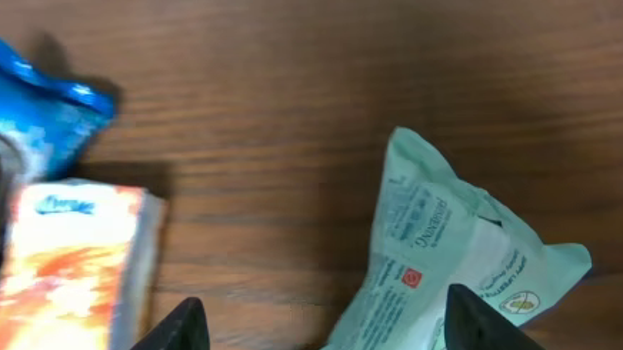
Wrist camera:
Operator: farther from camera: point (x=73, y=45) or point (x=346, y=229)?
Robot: Point (x=73, y=45).
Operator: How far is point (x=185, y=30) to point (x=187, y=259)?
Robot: 11.0 centimeters.
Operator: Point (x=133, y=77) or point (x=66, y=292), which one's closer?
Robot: Point (x=66, y=292).
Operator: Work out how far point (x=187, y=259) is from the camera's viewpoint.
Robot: 19.5 centimeters.
